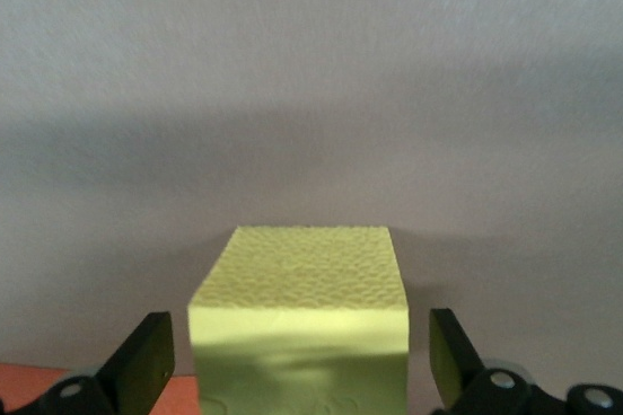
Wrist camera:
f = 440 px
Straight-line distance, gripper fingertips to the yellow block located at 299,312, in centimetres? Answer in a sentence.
Right now, the yellow block located at 299,312 is 5.3 cm from the gripper tips.
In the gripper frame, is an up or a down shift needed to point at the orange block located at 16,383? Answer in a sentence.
In the end effector's frame, the vertical direction toward the orange block located at 16,383 is down.
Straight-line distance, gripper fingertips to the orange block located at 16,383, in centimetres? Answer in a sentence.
Right now, the orange block located at 16,383 is 13.0 cm from the gripper tips.
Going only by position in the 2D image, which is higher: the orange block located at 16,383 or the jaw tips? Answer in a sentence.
The jaw tips are higher in the 2D image.
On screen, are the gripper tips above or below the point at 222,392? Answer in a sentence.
The gripper tips appear above the point at 222,392 in the picture.
